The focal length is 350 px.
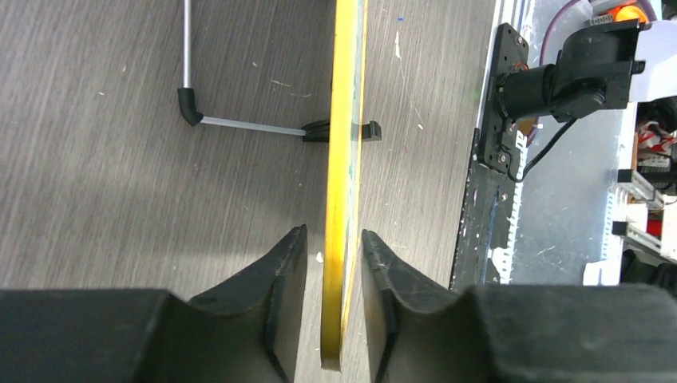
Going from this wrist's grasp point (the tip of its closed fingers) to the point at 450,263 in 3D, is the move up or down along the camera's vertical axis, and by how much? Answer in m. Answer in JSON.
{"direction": "down", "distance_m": 0.067}

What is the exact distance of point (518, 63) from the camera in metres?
0.48

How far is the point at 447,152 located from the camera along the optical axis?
16.11 inches

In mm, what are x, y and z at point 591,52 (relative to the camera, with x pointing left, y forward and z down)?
(-263, 355, -147)

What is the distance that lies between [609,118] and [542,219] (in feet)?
1.14

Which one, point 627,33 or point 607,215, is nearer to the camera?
point 627,33

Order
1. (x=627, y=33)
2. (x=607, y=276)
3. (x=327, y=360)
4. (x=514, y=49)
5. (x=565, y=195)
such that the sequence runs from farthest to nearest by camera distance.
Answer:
(x=607, y=276), (x=565, y=195), (x=514, y=49), (x=627, y=33), (x=327, y=360)

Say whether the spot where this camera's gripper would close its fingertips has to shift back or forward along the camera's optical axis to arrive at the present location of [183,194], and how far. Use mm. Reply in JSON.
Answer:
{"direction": "forward", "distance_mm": 93}

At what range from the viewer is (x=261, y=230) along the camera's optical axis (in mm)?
276

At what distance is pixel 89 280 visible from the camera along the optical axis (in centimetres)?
21.2

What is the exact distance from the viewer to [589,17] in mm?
632

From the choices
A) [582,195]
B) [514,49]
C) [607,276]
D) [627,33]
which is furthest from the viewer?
[607,276]

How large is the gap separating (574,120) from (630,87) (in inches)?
2.37

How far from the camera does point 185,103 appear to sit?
23.4 cm

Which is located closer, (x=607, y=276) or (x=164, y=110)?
(x=164, y=110)

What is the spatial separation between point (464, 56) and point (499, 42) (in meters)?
0.07

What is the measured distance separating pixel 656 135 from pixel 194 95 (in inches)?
147.17

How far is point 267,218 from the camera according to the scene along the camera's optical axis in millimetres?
279

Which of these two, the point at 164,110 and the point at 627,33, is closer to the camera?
the point at 164,110

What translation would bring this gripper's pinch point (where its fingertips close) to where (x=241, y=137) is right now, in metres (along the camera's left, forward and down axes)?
(0.072, 0.116, -0.061)

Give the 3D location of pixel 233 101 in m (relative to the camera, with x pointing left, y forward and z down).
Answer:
(0.080, 0.262, -0.070)

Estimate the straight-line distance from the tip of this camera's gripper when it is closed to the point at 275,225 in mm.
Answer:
143

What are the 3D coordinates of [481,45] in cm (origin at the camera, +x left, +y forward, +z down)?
(-18.6, 44.6, -19.4)

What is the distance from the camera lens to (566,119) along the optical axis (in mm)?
401

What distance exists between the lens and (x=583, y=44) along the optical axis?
0.36 meters

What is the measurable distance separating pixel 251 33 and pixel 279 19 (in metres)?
0.03

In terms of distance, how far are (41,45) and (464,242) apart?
429 mm
